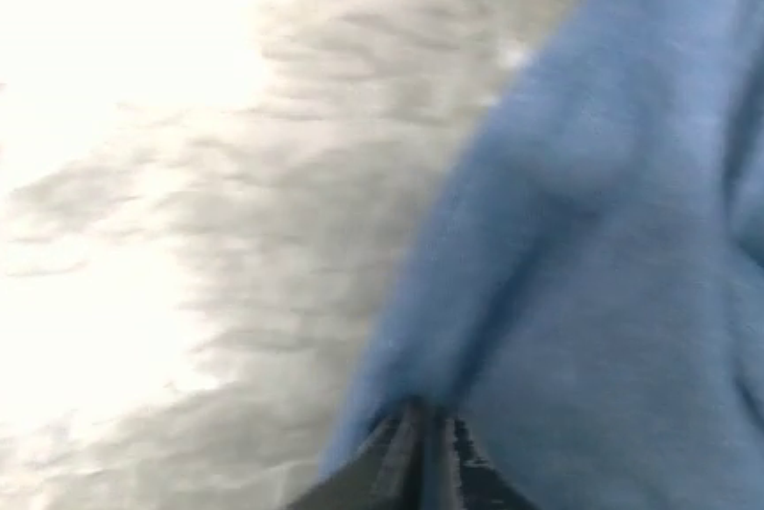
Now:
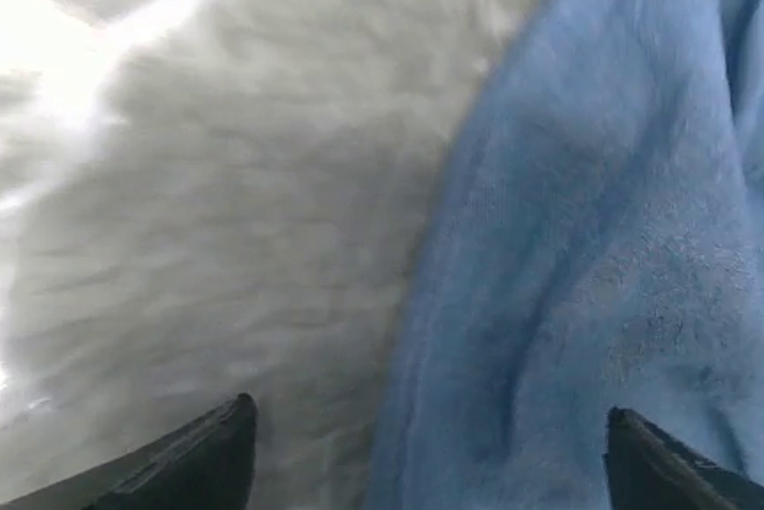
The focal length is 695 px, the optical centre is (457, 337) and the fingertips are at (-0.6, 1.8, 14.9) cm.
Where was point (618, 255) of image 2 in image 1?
[568, 315]
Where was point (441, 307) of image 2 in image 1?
[398, 350]
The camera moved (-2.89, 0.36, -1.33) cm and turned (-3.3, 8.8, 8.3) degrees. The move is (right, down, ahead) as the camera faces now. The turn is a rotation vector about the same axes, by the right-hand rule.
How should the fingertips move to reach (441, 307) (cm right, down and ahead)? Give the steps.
Same point in image 1: (398, 350)
Lens distortion: small
Without the rotation = (398, 350) rotated by (3.3, -8.8, -8.3) degrees = (288, 326)
Shift in x = 288 − 441 = -153 px
Pixels from centre = 288 − 457 = -169 px
Depth = (focal length × move right − pixels from centre × move ahead) / shift = (695 × (-2.89) − (-169) × (-1.33)) / (-153) = (-2008.55 − 224.77) / (-153) = -2233.32 / (-153) = 14.6 cm
Right of the camera = (x − centre x) × depth / focal length = (441 − 457) × 14.6 / 695 = -0.3 cm
Down from the camera = (y − centre y) × depth / focal length = (307 − 337) × 14.6 / 695 = -0.6 cm
From the fingertips = (right, down, depth) − fingertips = (-0.3, -0.6, 14.6) − (-0.6, 1.8, 14.9) = (0.3, -2.4, -0.3) cm
Between the fingers? no
